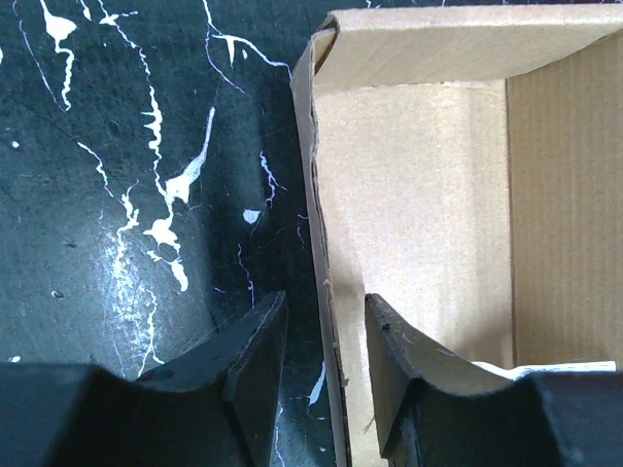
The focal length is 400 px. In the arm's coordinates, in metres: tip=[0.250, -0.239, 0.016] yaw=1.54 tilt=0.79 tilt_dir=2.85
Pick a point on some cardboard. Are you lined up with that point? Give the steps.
Cardboard: at (479, 139)
Going straight down, the gripper lands at: (323, 302)
Offset right in the image ≈ 0.066 m
Offset up in the image ≈ 0.063 m
Image right, in the arm's axes = (cos(yaw), sin(yaw)) = (cos(1.54), sin(1.54)) = (0.031, 1.000)
Image up, in the arm's axes = (-sin(yaw), cos(yaw)) = (-1.000, 0.031)
Move = offset right × image right + offset up × image up = 0.066 × (0.031, 1.000) + 0.063 × (-1.000, 0.031) = (-0.061, 0.068) m
Target = tip + move = (0.250, -0.239) + (-0.061, 0.068) = (0.189, -0.171) m
Distance to move = √((-0.061)² + 0.068²) = 0.091 m
Lined up (within 0.02 m)? 0.091 ≥ 0.02, so no
